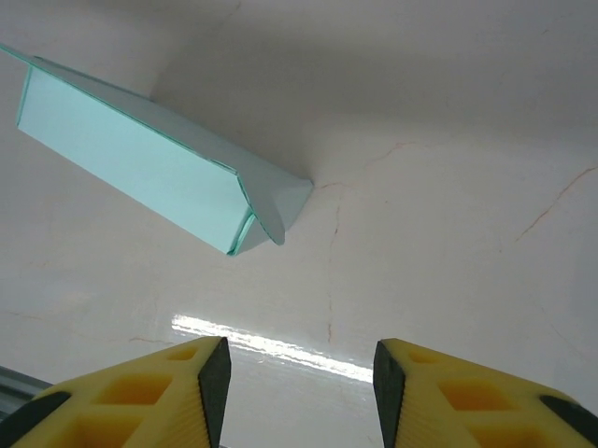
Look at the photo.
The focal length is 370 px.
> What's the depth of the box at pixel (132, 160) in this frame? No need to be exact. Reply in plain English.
The box at pixel (132, 160) appears at a camera distance of 19 centimetres.
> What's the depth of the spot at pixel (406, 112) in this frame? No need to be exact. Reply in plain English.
The spot at pixel (406, 112) appears at a camera distance of 26 centimetres.
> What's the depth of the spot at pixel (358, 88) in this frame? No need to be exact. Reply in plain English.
The spot at pixel (358, 88) appears at a camera distance of 26 centimetres.
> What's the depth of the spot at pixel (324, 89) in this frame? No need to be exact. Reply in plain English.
The spot at pixel (324, 89) appears at a camera distance of 27 centimetres.
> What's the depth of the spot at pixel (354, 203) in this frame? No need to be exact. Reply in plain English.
The spot at pixel (354, 203) appears at a camera distance of 27 centimetres.
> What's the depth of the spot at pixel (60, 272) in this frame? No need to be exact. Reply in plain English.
The spot at pixel (60, 272) appears at a camera distance of 32 centimetres.
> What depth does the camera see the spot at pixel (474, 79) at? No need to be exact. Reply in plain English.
Measured from the camera, the spot at pixel (474, 79) is 25 centimetres away.
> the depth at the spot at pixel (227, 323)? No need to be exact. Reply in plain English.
In camera coordinates, the spot at pixel (227, 323) has a depth of 29 centimetres.
